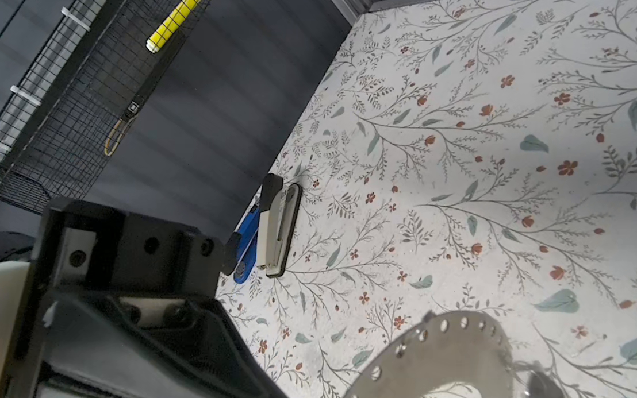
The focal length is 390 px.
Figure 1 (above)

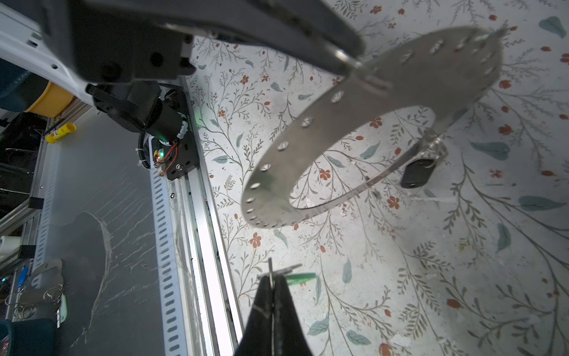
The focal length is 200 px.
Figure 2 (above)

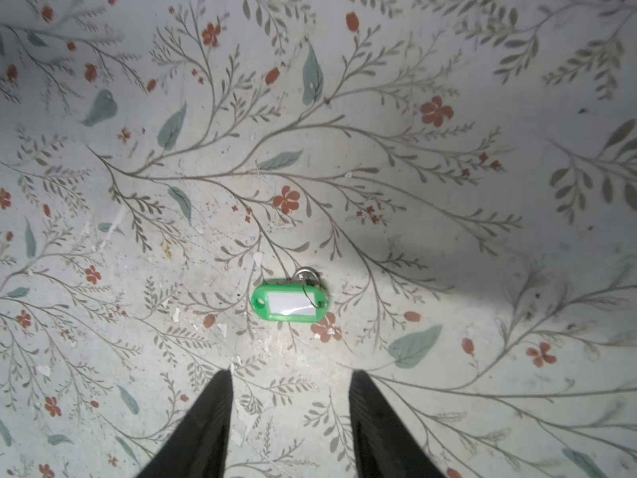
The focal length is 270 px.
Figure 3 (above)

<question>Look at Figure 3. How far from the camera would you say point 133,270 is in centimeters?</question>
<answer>The camera's distance to point 133,270 comes out to 18.3 centimetres.</answer>
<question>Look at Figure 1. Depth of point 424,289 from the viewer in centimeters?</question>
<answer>The z-distance from the camera to point 424,289 is 41.4 centimetres.</answer>
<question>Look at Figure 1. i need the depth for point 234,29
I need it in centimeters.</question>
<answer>The distance from the camera to point 234,29 is 72.4 centimetres.</answer>
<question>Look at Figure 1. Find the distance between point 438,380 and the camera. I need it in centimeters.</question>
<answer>The image puts point 438,380 at a depth of 13.5 centimetres.</answer>
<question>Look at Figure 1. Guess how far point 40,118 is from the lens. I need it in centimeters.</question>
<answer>The distance between the lens and point 40,118 is 57.1 centimetres.</answer>
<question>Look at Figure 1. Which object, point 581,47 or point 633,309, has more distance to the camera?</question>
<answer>Seen from the camera, of point 581,47 and point 633,309 the further one is point 581,47.</answer>
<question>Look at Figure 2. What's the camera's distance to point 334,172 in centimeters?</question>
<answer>The camera is separated from point 334,172 by 27.6 centimetres.</answer>
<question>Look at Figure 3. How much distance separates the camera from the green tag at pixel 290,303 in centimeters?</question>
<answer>The camera is separated from the green tag at pixel 290,303 by 16.1 centimetres.</answer>
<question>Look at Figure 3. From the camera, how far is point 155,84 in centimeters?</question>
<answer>The depth of point 155,84 is 16.5 centimetres.</answer>
